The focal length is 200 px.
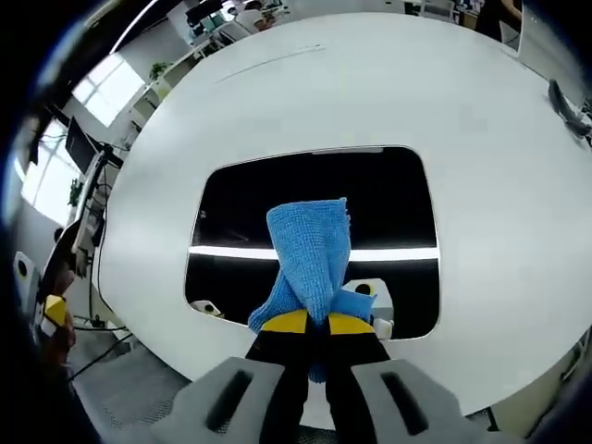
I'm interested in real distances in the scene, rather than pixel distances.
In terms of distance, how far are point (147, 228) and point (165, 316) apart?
14.0 cm

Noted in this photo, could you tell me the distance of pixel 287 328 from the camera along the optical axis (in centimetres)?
8.4

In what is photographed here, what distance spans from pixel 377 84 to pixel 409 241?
209 mm

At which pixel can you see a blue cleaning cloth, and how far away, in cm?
(310, 254), 11.0 cm

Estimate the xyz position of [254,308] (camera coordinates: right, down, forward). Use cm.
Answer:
(-4.2, 6.8, 14.5)

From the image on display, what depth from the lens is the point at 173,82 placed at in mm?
2049

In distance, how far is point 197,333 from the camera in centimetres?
15.3

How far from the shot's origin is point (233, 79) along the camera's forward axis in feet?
0.990

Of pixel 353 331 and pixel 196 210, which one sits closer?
pixel 353 331

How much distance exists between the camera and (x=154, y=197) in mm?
240

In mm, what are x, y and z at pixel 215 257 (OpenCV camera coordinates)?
(-88, 31, 170)

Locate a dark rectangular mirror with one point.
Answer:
(310,176)

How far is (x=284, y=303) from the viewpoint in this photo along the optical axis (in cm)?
11.0

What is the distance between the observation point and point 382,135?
0.549 ft

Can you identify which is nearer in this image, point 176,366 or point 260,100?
point 176,366

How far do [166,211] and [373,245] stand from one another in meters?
0.257

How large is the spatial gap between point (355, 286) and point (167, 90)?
3922 mm

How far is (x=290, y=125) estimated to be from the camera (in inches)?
7.94

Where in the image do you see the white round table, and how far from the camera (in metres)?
(277, 102), 0.225 metres

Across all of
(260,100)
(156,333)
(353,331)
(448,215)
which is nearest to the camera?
(353,331)
